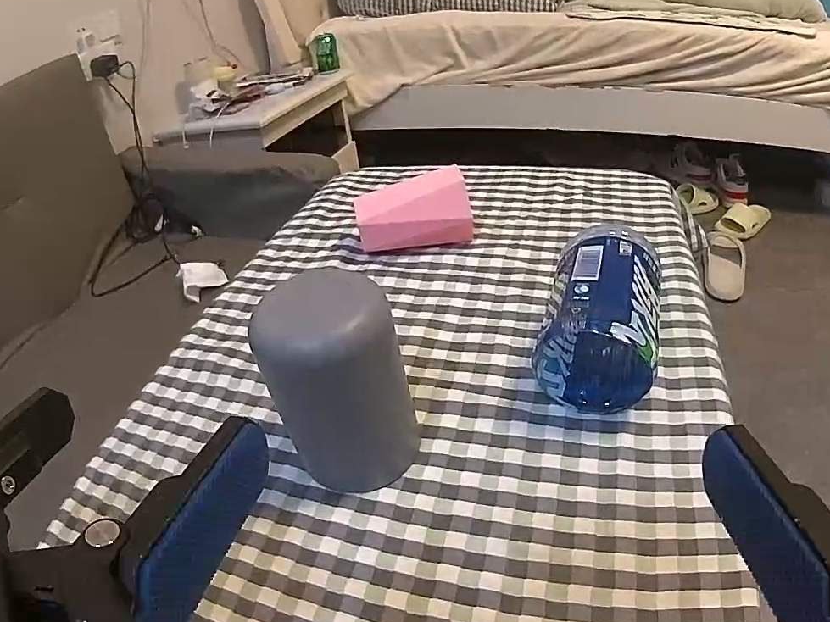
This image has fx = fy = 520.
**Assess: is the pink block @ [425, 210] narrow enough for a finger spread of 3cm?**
No.

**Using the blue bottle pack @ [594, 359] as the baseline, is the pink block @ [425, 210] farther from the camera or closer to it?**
farther

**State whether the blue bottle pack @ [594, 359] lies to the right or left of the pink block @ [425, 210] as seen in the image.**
right

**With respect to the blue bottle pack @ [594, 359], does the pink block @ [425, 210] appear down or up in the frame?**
up

